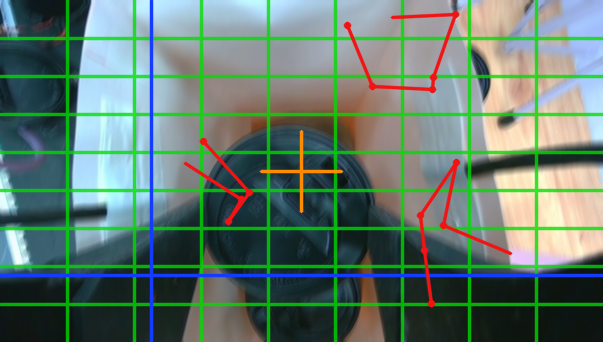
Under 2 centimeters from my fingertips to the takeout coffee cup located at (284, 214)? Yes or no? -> Yes
